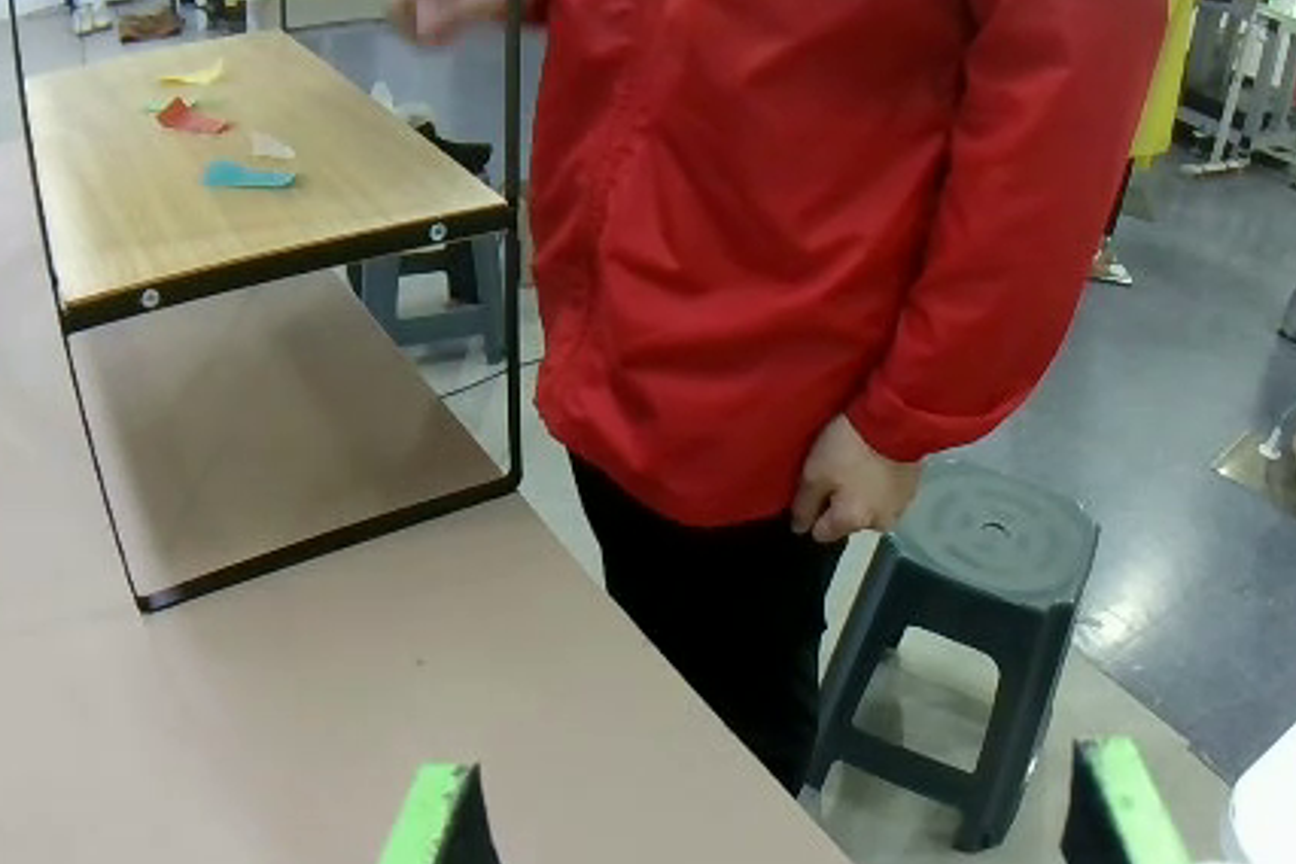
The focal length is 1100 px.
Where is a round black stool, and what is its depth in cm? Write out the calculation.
Pixel: (978, 543)
Opposite edges: (906, 786), (1009, 477)
Size in the image = sqrt((1009 - 906)^2 + (786 - 477)^2) = 326 px
Physical size: about 42.5 cm
Distance from the camera = focal length * physical size / size in the image = 1100 * 42.5 / 326 = 143.4 cm
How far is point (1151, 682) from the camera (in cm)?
171.4
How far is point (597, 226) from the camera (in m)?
0.671
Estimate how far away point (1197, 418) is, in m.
2.443
